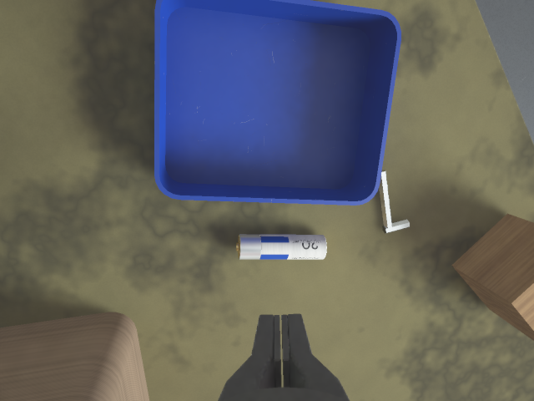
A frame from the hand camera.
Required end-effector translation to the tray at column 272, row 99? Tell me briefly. I'd say 0.4cm left, 9.5cm up and 6.8cm forward.
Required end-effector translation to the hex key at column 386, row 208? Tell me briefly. I'd say 6.4cm right, 3.2cm up and 7.8cm forward.
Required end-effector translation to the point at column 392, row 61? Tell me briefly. I'd say 5.2cm right, 11.3cm up and 5.1cm forward.
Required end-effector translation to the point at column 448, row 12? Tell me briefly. I'd say 9.3cm right, 14.1cm up and 9.1cm forward.
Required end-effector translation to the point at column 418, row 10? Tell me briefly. I'd say 7.5cm right, 14.2cm up and 8.7cm forward.
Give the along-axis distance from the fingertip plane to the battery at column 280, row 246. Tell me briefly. 5.6cm from the fingertips.
